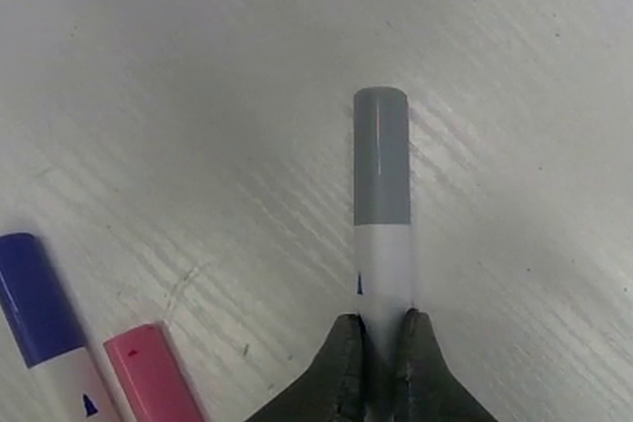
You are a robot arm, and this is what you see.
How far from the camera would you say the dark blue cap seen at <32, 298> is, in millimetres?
Roughly 147 mm

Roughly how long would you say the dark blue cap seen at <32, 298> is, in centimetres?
Roughly 3.0 cm

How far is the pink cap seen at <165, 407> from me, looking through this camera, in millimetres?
Roughly 147 mm

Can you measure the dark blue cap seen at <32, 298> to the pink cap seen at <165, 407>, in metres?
Roughly 0.039 m

